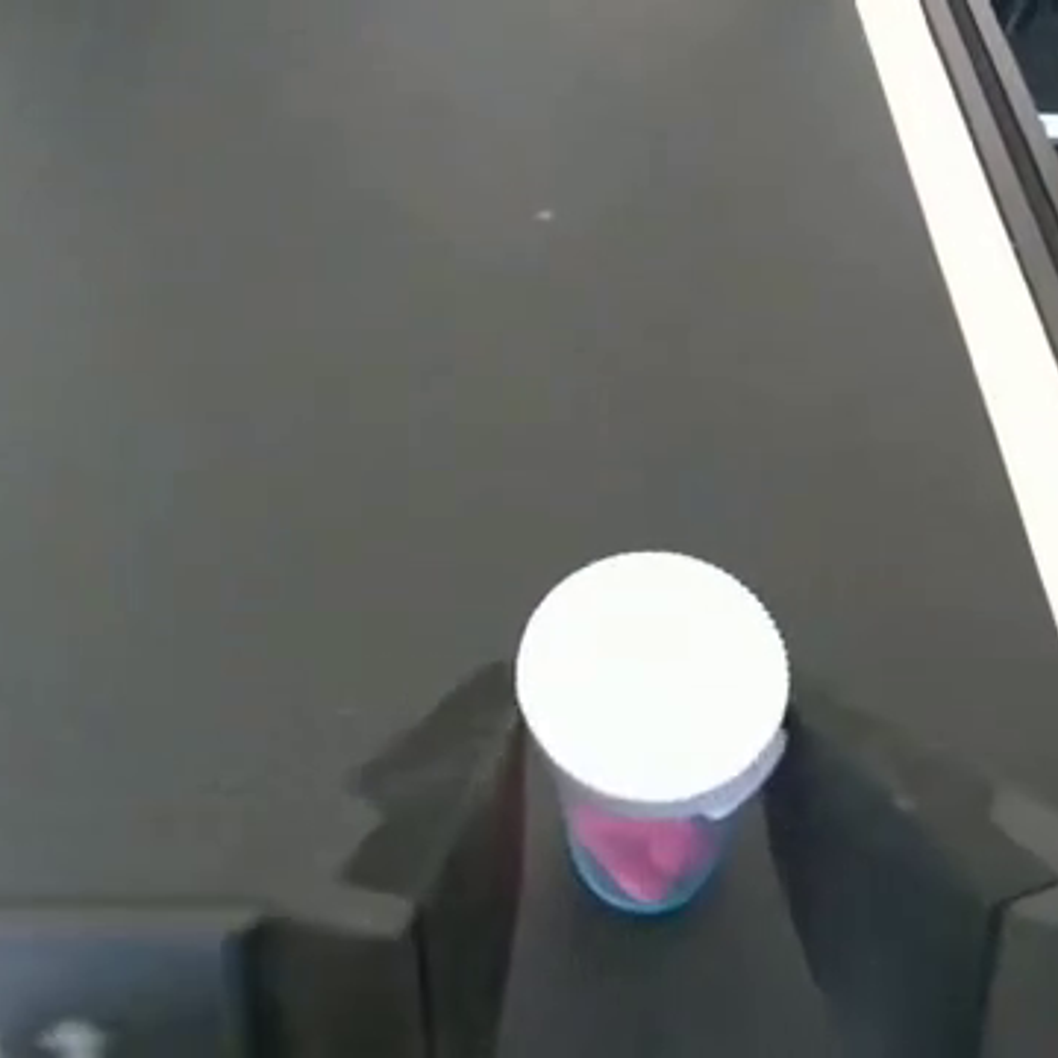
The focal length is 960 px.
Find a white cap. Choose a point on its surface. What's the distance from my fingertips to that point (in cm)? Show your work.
Where the fingertips would meet: at (646, 705), depth ≈ 11.0 cm
White cap: at (650, 656), depth ≈ 9.4 cm
Forward = object depth - fingertip depth = 9.4 - 11.0 = -1.6 cm
Right of the fingertips ≈ -0.1 cm
Down from the fingertips ≈ -0.7 cm
Distance = √(forward² + right² + down²) = √((-1.6)² + (-0.1)² + (-0.7)²) = 1.7 cm
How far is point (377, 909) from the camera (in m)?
0.06
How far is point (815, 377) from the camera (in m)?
0.19
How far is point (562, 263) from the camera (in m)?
0.21
